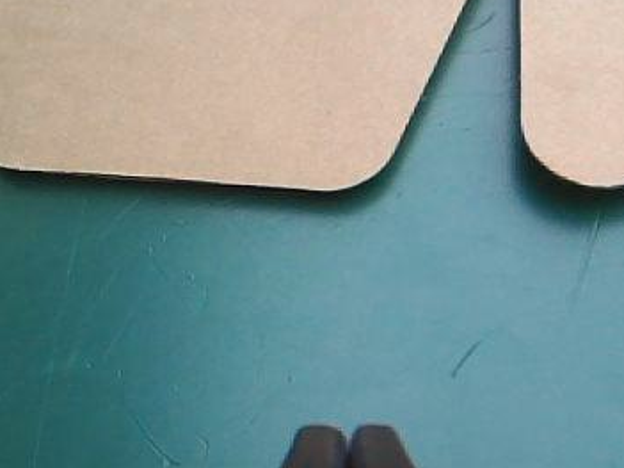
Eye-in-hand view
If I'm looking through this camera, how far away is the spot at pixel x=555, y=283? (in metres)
0.226 metres
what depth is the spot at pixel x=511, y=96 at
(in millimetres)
247 millimetres
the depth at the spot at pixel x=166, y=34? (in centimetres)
25.9 centimetres
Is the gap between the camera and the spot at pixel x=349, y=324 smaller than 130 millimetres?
No
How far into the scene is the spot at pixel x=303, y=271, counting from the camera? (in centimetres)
23.7 centimetres
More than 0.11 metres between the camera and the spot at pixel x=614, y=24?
Yes
